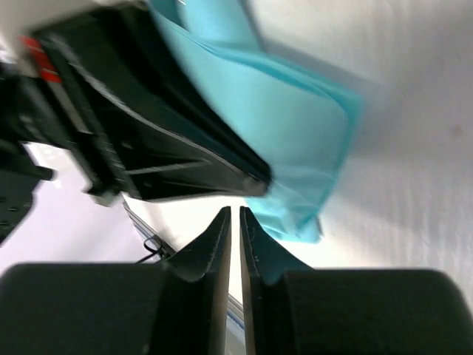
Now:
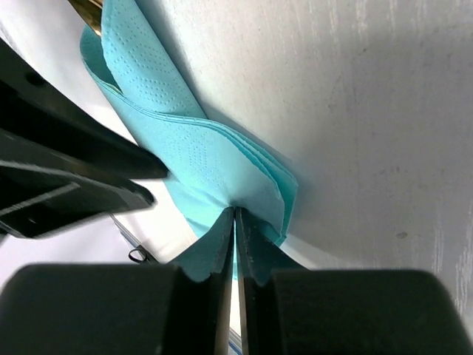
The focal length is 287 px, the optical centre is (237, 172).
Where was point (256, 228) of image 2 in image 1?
on the gripper
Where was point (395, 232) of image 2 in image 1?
[451, 122]
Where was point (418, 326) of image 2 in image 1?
on the gripper
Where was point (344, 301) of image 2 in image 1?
on the gripper
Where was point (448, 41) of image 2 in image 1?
out of view
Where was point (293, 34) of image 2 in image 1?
out of view
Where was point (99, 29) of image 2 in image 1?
out of view
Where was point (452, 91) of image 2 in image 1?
out of view
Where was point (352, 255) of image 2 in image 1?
[401, 166]
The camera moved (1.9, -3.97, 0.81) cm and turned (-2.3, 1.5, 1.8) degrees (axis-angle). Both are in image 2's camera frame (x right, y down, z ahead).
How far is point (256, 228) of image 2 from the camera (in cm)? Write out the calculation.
In image 1: it moves with the camera, so can't triangulate
Depth by eye ~ 11.1 cm
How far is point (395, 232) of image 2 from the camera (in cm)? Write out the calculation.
In image 1: (451, 122)
Lens distortion: small
Without the rotation = (451, 122) rotated by (2.3, -1.5, -1.8) degrees = (439, 105)
Shift in y = 105 - 232 = -127 px
Pixels from centre = 105 - 172 = -67 px
Depth = (focal length * move down - pixels from centre * move ahead) / shift = (287 * (-3.97) - (-67) * 0.81) / (-127) = (-1139.39 - (-54.27)) / (-127) = -1085.12 / (-127) = 8.5 cm
